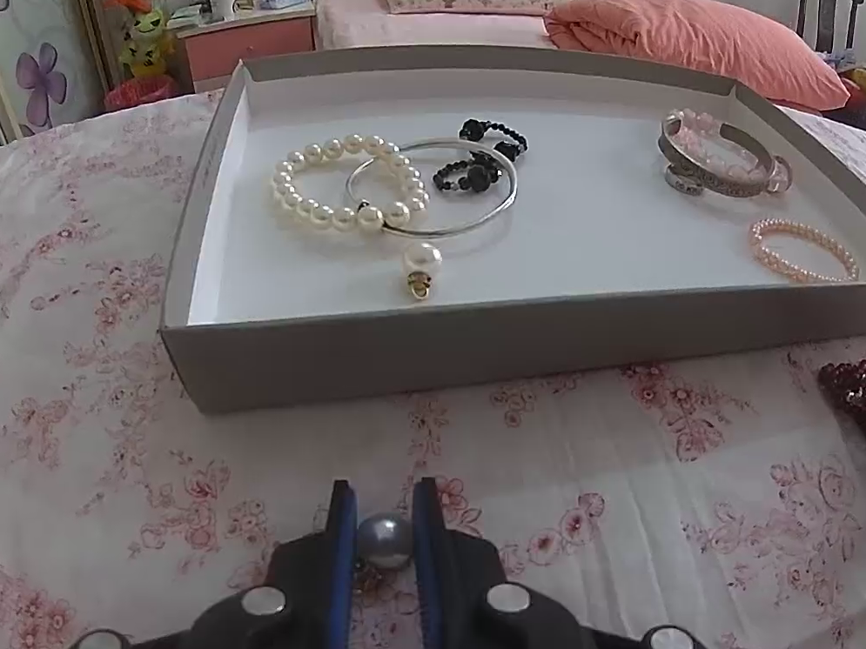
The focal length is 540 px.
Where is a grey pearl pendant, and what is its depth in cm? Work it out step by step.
Position in the image: (384, 538)
Endpoints: (383, 513), (383, 572)
Apparent span = 572 - 513 = 59 px
Physical span ≈ 1.4 cm
Depth = focal length * physical span / apparent span = 540 * 1.4 / 59 = 12.8 cm
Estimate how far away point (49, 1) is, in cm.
119.4
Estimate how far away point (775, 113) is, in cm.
24.5
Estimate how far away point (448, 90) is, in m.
0.269
